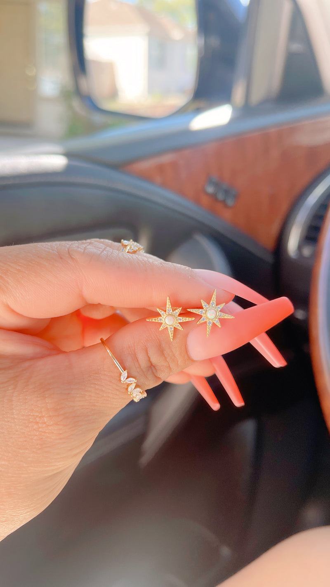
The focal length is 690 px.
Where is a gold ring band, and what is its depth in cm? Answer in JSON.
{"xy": [125, 379], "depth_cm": 18.5}
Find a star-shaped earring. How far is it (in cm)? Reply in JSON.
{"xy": [170, 318], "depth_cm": 17.8}
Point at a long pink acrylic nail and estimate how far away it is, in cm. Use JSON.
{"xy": [236, 330], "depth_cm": 17.8}
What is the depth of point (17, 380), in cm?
18.3
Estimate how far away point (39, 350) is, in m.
0.19
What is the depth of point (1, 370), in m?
0.18
